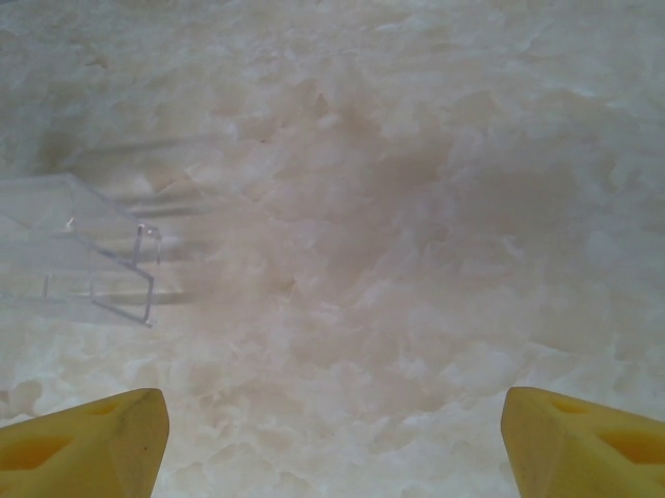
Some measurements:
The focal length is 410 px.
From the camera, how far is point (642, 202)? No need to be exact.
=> 24 centimeters
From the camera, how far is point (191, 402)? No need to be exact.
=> 27 centimeters
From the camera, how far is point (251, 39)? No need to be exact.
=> 36 centimeters
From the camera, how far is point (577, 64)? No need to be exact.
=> 28 centimeters
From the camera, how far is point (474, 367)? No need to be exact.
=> 24 centimeters
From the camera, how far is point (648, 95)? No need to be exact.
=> 26 centimeters
